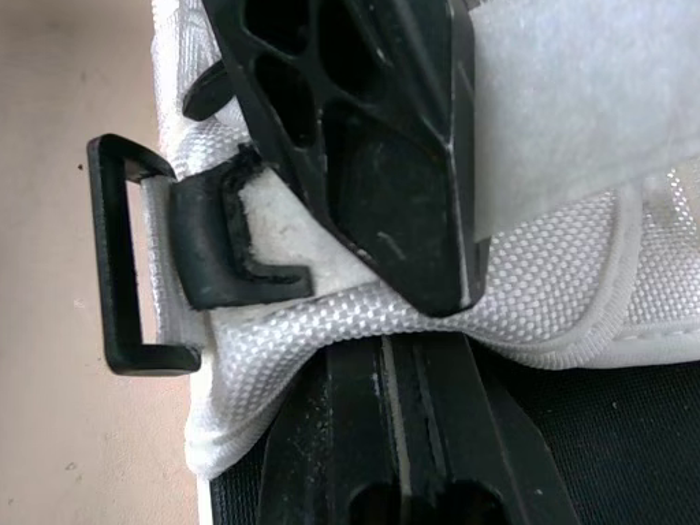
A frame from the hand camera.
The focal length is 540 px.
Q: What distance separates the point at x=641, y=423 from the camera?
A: 9.3 centimeters.
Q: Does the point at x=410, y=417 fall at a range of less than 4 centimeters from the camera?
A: No.
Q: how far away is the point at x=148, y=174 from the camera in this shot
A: 7.3 centimeters.
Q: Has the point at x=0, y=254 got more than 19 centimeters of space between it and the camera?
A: No.
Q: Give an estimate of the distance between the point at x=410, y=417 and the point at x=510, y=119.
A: 3.5 centimeters.
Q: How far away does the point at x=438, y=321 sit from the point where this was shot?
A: 6.5 centimeters.
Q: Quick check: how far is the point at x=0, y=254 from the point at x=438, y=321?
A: 10.3 centimeters.
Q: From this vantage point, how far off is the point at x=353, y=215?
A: 5.9 centimeters.
